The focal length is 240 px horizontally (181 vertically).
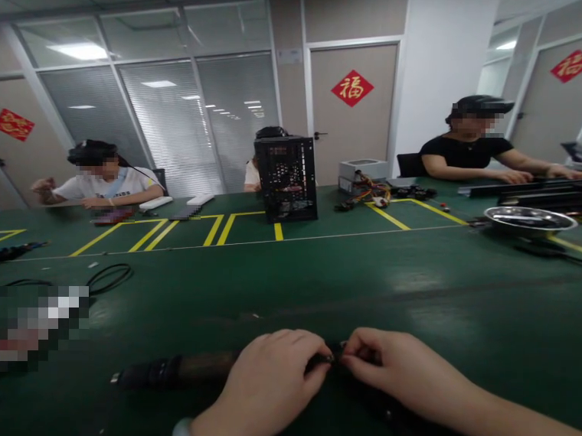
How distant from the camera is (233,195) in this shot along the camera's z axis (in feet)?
3.993

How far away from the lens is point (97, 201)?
108.1 cm

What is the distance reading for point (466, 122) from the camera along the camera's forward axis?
1.243m

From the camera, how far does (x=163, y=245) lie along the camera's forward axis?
0.699 m

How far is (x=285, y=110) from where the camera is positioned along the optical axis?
8.036ft

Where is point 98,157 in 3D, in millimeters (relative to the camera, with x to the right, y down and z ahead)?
(-1015, -426, 1128)

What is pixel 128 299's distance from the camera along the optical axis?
48.7 cm

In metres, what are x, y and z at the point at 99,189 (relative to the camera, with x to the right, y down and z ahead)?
(-1.106, -0.214, 1.259)

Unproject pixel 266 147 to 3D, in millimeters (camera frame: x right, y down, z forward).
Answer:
(-72, -273, 654)

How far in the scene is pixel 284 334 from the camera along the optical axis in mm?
323

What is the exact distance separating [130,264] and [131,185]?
0.977m

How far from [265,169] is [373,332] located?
0.561 m

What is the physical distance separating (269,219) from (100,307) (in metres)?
0.512

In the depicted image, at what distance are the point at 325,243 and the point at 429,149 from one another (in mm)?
1112

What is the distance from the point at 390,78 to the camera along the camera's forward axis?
242.1 cm

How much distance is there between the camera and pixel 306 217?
81.0cm

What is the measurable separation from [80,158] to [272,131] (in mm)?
1012
